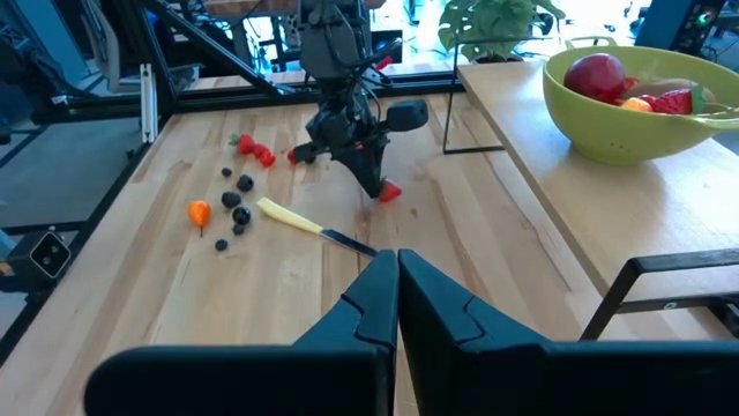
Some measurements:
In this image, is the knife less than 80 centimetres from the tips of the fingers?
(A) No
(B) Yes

(B)

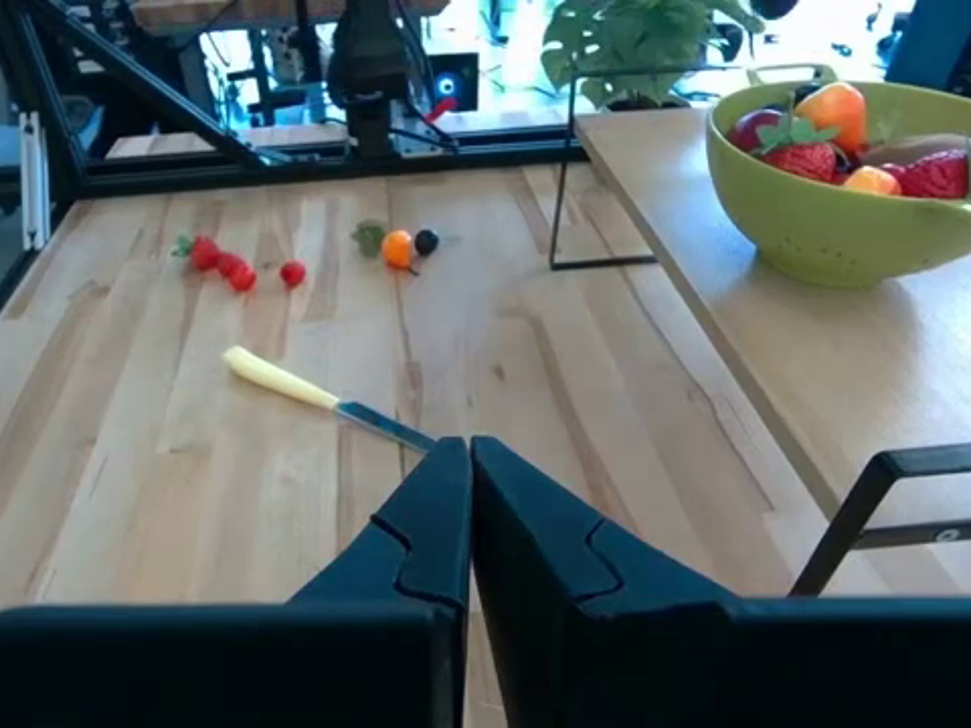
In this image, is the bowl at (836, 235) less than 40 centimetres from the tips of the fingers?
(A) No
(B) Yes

(B)

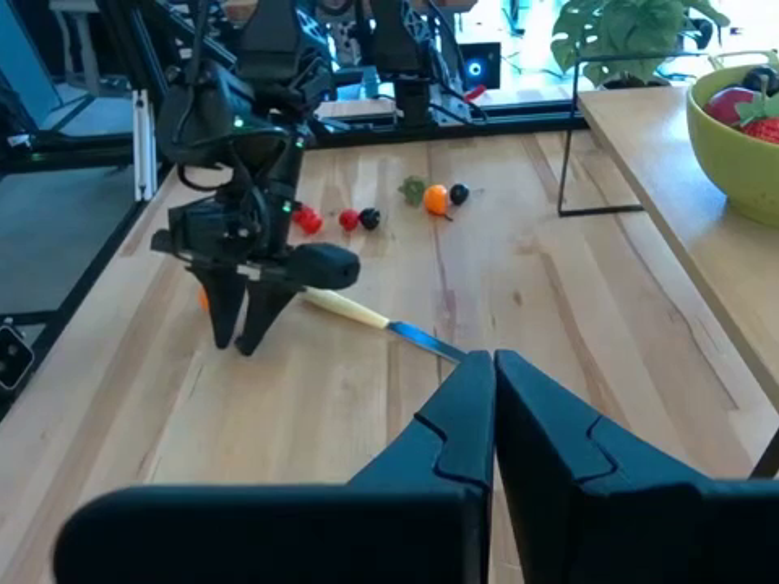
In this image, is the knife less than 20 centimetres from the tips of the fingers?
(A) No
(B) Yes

(A)

